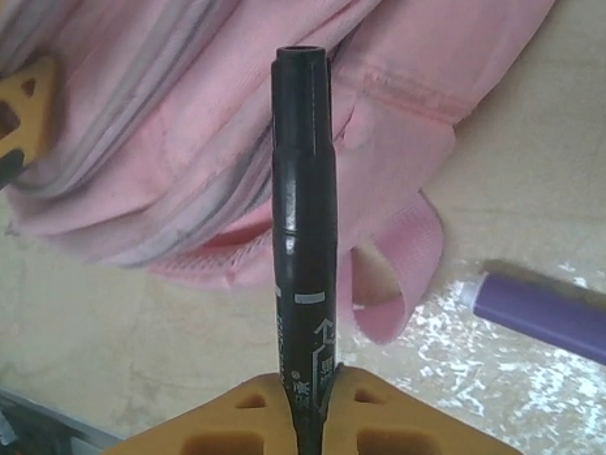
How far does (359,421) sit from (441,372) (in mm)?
130

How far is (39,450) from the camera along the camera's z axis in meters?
0.406

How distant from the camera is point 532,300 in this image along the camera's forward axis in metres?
0.164

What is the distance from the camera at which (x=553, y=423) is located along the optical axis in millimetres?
172

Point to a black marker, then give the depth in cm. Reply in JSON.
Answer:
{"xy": [303, 205], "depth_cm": 6.9}

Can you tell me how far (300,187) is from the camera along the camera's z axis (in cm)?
6.8

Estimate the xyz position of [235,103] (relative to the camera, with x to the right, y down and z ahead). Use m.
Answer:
(-0.019, -0.035, 0.146)

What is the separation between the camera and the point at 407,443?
2.87 inches

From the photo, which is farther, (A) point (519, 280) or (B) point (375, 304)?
(B) point (375, 304)

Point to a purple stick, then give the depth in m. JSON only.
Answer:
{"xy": [600, 335], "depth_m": 0.152}

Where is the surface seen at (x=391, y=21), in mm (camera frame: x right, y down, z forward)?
(25, -57, 140)

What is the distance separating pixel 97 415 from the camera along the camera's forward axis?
35.6cm

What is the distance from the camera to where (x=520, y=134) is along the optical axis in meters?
0.160

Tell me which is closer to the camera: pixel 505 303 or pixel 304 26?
pixel 304 26

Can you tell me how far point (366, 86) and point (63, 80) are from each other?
0.103m

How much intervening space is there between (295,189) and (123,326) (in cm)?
27.6

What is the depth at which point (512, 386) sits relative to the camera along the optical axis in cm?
17.7

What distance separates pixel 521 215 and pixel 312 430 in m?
0.115

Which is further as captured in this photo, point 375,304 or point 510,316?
point 375,304
